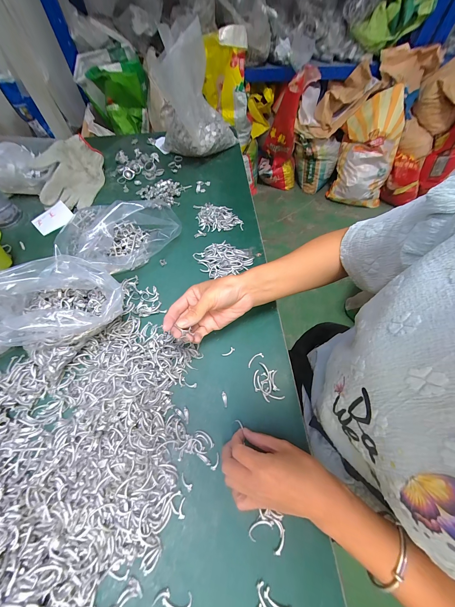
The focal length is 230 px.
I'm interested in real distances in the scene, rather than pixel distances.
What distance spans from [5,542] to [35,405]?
0.141 meters

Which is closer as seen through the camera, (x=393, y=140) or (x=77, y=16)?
(x=77, y=16)

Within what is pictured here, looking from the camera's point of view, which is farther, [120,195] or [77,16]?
[77,16]

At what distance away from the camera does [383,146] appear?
137.5cm

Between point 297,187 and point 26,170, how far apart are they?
5.239 feet

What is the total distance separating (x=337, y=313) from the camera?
1.164m

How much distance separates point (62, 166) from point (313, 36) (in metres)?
1.610

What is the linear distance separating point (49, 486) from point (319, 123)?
195.0 cm

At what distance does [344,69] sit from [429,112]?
0.557 meters

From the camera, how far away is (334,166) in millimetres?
1588

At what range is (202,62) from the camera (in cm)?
47.1

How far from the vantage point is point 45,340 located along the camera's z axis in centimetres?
31.4

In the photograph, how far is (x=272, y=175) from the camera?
5.330 feet

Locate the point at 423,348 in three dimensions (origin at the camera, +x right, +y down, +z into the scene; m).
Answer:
(0.152, 0.035, 0.178)

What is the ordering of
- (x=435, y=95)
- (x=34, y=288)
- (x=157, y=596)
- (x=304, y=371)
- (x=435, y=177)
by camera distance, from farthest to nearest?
(x=435, y=177) > (x=435, y=95) > (x=304, y=371) > (x=34, y=288) > (x=157, y=596)

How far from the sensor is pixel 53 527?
262mm

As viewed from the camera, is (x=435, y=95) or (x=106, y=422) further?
(x=435, y=95)

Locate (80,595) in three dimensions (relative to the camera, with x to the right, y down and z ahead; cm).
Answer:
(-15.6, 30.8, 24.2)

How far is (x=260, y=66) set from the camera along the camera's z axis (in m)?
1.271

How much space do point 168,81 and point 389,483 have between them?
630 mm

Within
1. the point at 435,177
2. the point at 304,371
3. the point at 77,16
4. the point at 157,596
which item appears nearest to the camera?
the point at 157,596

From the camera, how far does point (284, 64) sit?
1.328 m

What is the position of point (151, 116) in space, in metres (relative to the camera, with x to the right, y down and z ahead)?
(-0.406, -0.998, 1.223)
